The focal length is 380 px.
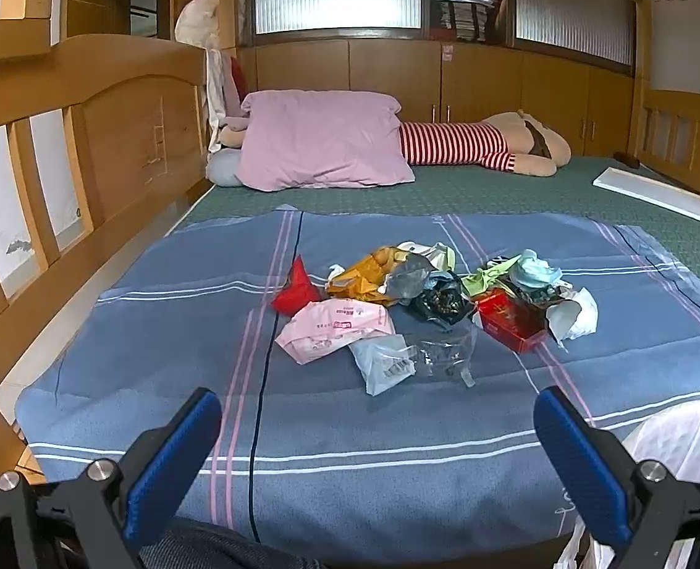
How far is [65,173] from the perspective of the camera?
49.6cm

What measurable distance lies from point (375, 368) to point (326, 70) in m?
1.394

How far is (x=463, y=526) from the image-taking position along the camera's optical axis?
0.269 metres

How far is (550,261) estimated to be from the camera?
0.601 meters

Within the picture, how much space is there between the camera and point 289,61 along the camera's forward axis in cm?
135.3

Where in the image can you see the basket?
(694, 443)

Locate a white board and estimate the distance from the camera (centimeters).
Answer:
[657,195], 98.9 centimeters

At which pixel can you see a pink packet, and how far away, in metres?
[329, 329], 0.403 metres

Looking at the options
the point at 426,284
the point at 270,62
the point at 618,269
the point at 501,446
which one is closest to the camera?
the point at 501,446

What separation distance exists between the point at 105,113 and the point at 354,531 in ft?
2.536

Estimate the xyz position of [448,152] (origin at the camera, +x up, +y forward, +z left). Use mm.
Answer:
(443, 1181, -325)

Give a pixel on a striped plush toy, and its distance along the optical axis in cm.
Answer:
[490, 143], 117.6 cm

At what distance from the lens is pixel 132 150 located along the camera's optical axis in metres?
0.687

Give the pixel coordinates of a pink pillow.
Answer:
[324,140]

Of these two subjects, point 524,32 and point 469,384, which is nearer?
point 469,384

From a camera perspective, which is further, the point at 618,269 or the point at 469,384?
the point at 618,269

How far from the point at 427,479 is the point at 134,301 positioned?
49.7 centimetres

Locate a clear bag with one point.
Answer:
(423, 359)

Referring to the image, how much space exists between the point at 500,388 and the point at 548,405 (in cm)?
30.1

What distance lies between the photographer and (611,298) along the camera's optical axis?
48.8cm

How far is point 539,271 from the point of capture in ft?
1.496

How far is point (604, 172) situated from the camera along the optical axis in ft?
3.859

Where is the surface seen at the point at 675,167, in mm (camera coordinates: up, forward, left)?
(545, 1188, -1473)
